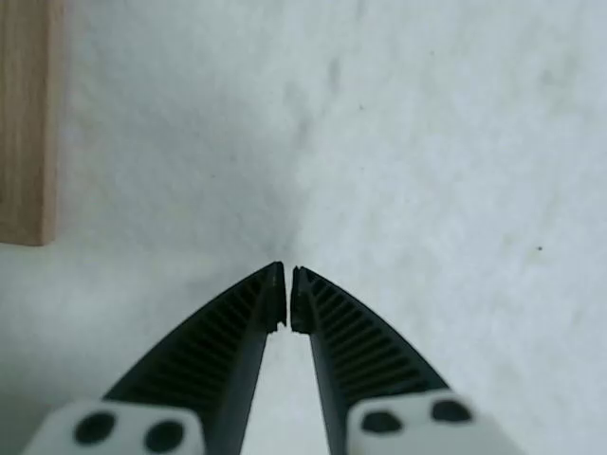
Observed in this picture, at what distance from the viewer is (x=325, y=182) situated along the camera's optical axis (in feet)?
0.411

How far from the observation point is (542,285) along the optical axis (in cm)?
13.5

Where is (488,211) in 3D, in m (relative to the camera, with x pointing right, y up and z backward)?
(0.057, 0.003, -0.129)

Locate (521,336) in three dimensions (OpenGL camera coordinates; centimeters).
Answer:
(7.1, -3.7, -13.8)

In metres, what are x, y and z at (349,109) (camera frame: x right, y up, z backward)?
(0.014, 0.031, -0.121)

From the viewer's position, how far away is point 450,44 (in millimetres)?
118

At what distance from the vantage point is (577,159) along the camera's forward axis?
0.416ft

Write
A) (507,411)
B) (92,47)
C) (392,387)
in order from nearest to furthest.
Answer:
(392,387) → (92,47) → (507,411)

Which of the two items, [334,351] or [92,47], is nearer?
[334,351]

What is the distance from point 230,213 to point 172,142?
0.026 m

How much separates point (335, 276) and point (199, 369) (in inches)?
2.19

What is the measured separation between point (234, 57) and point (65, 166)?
0.056 metres

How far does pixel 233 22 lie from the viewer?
0.378 ft

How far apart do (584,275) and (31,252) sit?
0.548 feet

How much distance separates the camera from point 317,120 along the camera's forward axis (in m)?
0.121

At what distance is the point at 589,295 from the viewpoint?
0.136 meters

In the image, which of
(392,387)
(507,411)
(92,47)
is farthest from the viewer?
(507,411)

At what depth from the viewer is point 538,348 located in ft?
0.458

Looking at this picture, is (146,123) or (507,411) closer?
(146,123)

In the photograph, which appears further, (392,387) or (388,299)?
(388,299)

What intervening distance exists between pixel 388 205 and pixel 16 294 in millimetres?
113

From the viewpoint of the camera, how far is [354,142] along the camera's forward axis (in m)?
0.123
